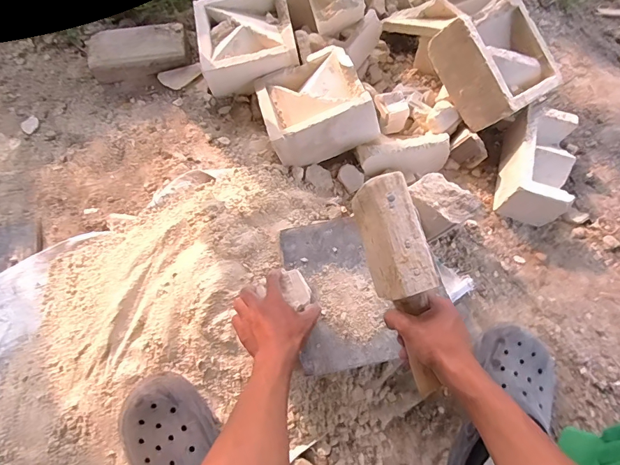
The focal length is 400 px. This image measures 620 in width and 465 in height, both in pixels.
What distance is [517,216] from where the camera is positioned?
30.07 inches

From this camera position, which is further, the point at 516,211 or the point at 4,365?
the point at 516,211

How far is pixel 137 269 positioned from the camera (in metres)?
0.644

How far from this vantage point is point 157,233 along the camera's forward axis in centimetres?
67.8

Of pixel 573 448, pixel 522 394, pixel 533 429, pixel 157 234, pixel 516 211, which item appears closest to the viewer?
pixel 533 429

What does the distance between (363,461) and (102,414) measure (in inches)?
15.24

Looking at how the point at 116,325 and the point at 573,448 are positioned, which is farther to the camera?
the point at 116,325

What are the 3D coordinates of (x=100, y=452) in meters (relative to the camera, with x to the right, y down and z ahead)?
(-0.297, 0.310, 0.560)

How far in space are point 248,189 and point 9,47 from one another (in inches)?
28.52

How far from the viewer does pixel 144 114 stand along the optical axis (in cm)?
85.4

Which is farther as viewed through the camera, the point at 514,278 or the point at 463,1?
the point at 463,1

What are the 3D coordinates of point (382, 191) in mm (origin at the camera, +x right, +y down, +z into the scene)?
(84, -47, 453)

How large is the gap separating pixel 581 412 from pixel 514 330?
0.163 m

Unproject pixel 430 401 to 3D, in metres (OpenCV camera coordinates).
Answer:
(0.188, 0.264, 0.616)

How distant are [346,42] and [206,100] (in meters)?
0.323

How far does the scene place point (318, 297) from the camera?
62.4 cm

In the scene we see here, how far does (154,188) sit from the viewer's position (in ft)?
2.541

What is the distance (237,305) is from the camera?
1.848 ft

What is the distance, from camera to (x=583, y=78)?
89.0 cm

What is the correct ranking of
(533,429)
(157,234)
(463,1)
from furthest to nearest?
1. (463,1)
2. (157,234)
3. (533,429)

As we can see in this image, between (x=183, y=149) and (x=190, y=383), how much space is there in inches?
18.12

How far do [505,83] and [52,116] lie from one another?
0.915 meters

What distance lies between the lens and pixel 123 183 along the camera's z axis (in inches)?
31.06
